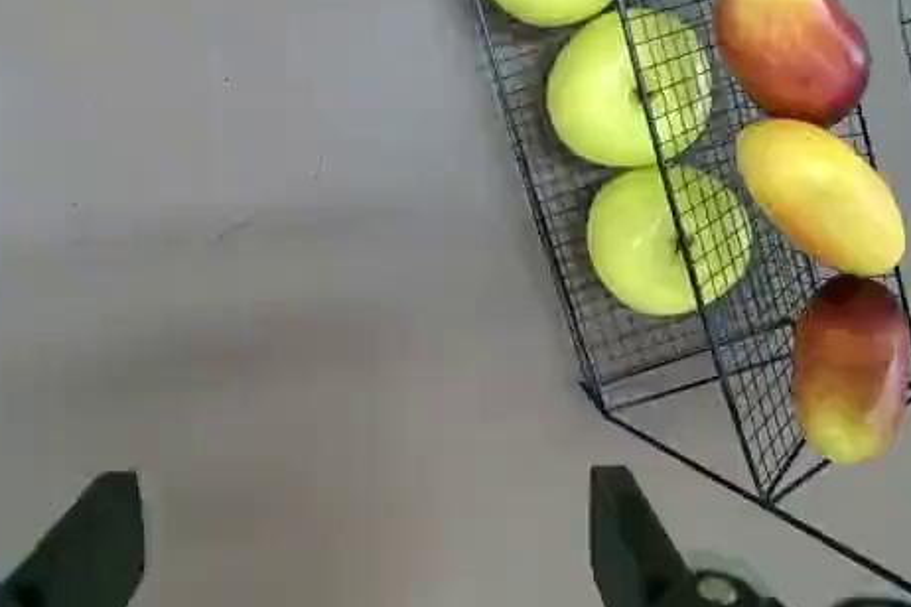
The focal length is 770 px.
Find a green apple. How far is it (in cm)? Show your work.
Location: (594, 85)
Endpoints: (547, 87), (710, 87)
Apparent size = 710 - 547 = 163 px
Physical size ≈ 10.7 cm
Distance from the camera = focal length * physical size / apparent size = 770 * 10.7 / 163 = 50.5 cm
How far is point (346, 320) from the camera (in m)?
0.611
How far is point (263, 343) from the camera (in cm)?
61.1
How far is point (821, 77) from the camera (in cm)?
39.4
